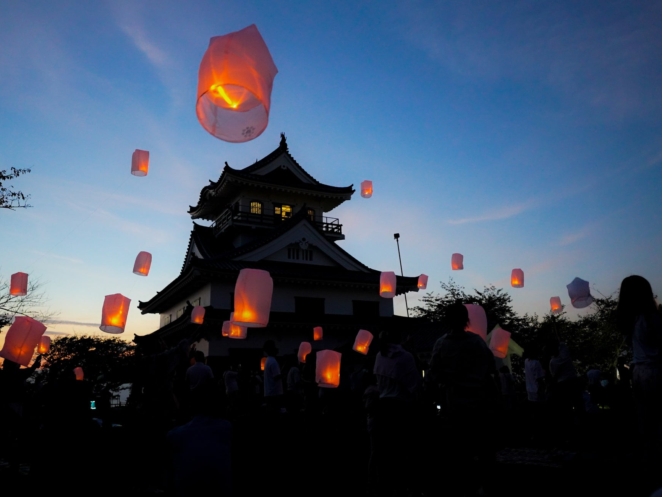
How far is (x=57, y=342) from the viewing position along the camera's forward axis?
39298 mm

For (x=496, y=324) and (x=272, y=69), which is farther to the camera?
(x=496, y=324)

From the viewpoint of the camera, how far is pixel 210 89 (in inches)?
123

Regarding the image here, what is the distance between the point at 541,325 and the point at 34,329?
34019mm

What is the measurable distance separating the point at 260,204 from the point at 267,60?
23.0 metres

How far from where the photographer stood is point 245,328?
16008mm

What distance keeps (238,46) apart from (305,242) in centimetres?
2025

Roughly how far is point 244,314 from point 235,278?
13.6 m

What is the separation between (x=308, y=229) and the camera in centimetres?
2357

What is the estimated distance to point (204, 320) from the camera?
18208 mm

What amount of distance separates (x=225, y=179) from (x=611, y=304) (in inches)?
1096

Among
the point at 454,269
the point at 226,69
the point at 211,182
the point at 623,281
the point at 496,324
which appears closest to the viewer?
the point at 226,69

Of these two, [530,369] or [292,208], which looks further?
[292,208]

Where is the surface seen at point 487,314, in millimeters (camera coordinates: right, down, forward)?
(10704, 4547, 32011)

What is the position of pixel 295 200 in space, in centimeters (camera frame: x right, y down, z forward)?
(-206, -279, 2694)

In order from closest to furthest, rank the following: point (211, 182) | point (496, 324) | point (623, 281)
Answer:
1. point (623, 281)
2. point (496, 324)
3. point (211, 182)

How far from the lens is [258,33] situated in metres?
3.22

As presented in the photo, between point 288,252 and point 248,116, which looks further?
point 288,252

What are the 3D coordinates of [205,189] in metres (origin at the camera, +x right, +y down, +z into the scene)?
(-7.51, -3.50, 27.52)

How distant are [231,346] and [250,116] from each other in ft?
56.1

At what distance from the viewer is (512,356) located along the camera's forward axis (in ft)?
108

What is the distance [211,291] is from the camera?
65.7ft

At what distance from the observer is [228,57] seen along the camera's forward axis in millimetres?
3049
